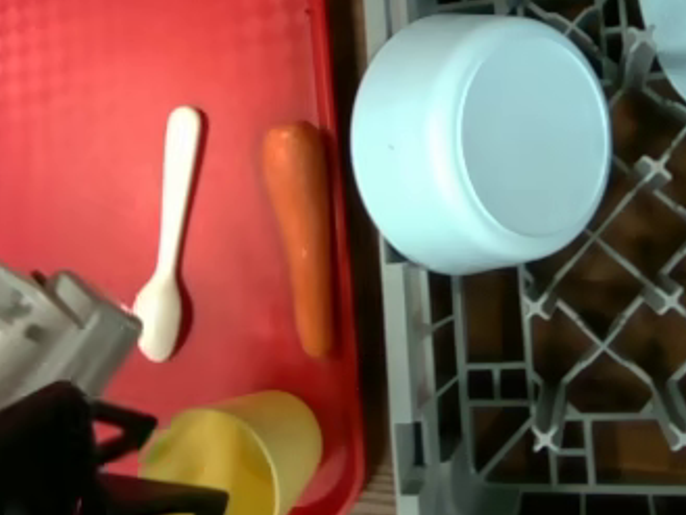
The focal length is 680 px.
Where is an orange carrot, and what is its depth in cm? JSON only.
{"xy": [290, 151], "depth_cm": 37.0}
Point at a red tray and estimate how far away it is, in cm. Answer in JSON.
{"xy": [128, 5], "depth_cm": 44.7}
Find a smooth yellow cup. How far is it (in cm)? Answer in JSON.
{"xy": [240, 445], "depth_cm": 32.6}
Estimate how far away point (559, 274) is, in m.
0.349
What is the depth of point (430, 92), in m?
0.254
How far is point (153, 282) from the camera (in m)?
0.417
